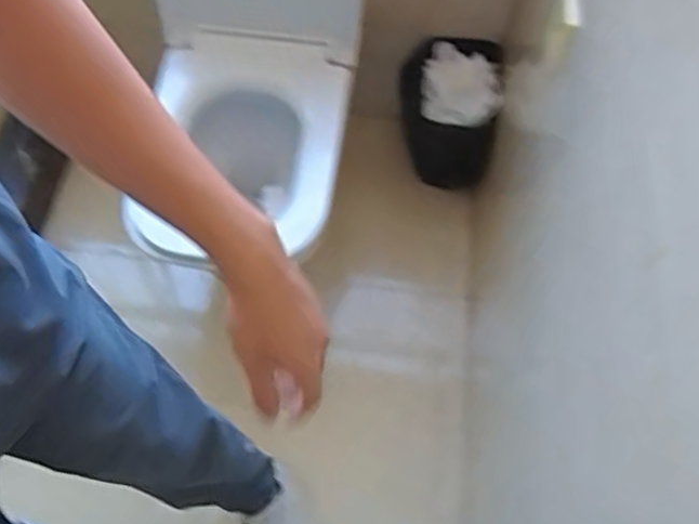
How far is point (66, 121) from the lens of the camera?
15.73 inches

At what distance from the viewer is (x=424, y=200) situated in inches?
66.01

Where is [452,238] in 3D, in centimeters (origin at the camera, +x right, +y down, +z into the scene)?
(24.4, -5.5, 160.4)

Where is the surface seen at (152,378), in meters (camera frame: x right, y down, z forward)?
(-0.227, 0.133, 0.768)

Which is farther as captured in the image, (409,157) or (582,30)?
(409,157)

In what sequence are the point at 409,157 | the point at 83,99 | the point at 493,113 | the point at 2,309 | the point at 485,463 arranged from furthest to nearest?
the point at 409,157
the point at 493,113
the point at 485,463
the point at 2,309
the point at 83,99

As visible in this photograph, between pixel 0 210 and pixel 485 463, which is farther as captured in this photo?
pixel 485 463

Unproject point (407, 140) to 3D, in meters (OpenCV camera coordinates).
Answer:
(0.144, -0.303, 1.691)

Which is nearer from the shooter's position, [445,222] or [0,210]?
[0,210]

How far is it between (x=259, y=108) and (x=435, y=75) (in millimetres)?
464

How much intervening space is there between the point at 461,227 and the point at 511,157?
21.8 cm

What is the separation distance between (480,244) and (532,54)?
0.438 metres

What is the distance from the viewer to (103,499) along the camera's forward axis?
1.270 metres

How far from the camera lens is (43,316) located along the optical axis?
0.577m

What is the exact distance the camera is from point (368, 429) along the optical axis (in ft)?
4.429

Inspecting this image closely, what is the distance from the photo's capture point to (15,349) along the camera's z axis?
0.553m

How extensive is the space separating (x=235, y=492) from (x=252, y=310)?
74.2 centimetres

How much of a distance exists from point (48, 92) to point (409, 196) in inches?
52.45

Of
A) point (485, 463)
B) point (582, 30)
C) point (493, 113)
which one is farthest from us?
point (493, 113)

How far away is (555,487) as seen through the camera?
109.1 cm

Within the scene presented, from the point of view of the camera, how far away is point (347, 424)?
1376 millimetres

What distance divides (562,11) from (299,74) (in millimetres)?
514

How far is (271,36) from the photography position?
132.6 cm
